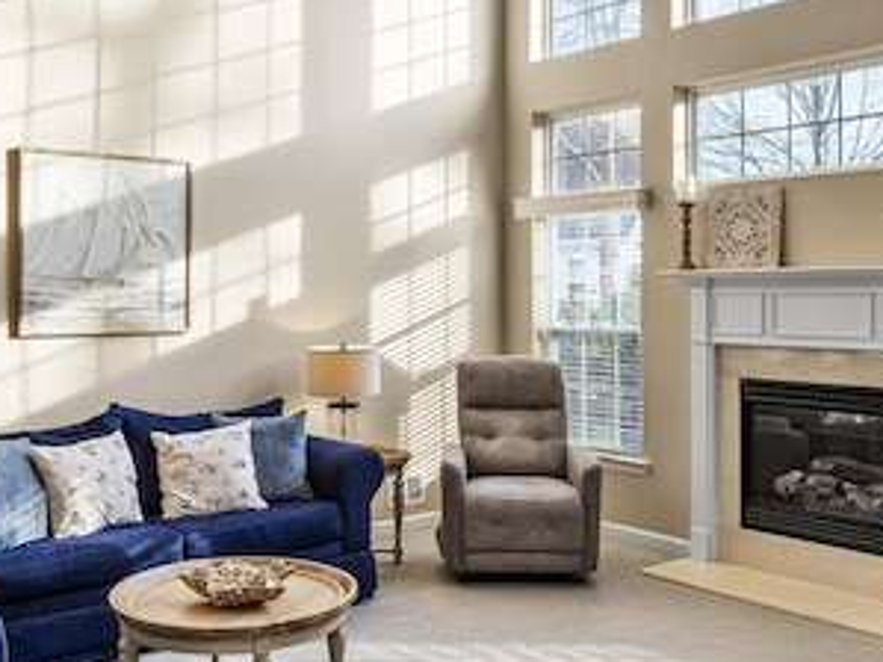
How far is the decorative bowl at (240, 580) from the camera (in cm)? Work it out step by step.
Edge pixels: (179, 574), (289, 574)
Actual size ≈ 35.5 cm
Size in the image = 289 - 179 = 110 px
Focal length ≈ 1040 px
Distance = focal length * actual size / size in the image = 1040 * 35.5 / 110 = 335.6 cm
